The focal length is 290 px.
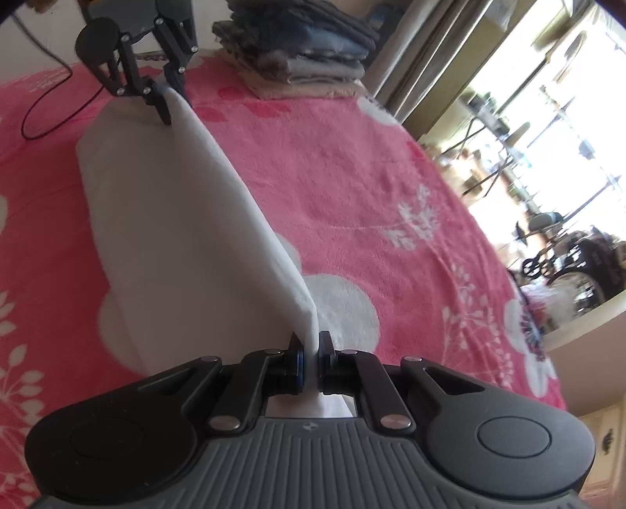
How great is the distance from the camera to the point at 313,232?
326mm

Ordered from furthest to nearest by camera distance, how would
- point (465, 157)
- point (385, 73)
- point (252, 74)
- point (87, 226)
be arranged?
point (465, 157), point (385, 73), point (252, 74), point (87, 226)

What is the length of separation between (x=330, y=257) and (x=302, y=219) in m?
0.054

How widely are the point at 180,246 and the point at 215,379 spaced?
5.49 inches

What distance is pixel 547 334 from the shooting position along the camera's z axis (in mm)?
1172

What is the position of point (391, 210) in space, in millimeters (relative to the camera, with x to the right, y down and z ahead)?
(116, -81, 400)

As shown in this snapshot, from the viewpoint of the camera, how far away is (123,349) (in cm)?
18.5

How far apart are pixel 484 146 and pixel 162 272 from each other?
266.9 cm

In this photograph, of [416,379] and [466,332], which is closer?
[416,379]

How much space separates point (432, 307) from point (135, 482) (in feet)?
1.166

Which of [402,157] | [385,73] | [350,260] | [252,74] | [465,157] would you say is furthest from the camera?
[465,157]

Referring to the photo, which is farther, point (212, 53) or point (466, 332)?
point (212, 53)

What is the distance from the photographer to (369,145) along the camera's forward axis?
469mm

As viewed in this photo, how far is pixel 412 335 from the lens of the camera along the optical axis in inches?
12.19

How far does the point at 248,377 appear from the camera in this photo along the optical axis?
0.077 m

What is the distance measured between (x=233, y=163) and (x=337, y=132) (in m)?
0.209

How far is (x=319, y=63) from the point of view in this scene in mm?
423

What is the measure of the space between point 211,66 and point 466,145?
2.113 meters

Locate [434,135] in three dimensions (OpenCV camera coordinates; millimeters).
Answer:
(820, -870, 1664)

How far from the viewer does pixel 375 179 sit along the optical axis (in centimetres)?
42.5

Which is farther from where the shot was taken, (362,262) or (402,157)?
(402,157)

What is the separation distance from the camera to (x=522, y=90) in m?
1.438

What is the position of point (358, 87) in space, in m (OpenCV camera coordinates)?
(0.105, -0.379, 0.527)
